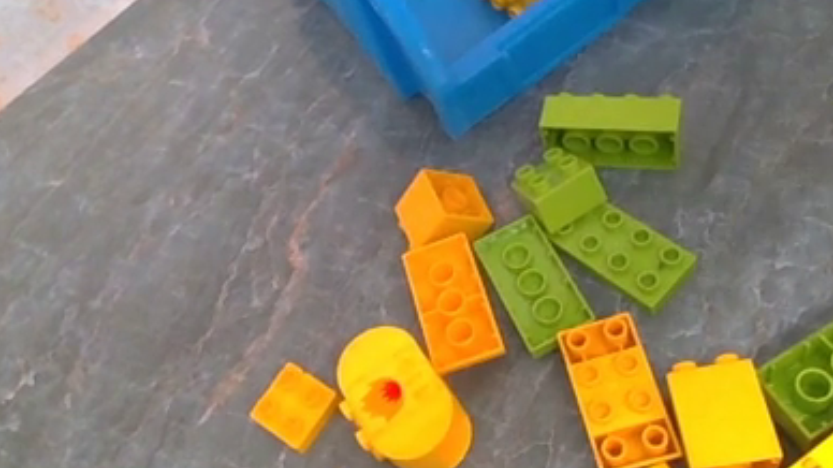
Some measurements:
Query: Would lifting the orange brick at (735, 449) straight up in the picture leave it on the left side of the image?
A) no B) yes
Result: A
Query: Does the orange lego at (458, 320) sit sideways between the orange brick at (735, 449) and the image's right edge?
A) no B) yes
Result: A
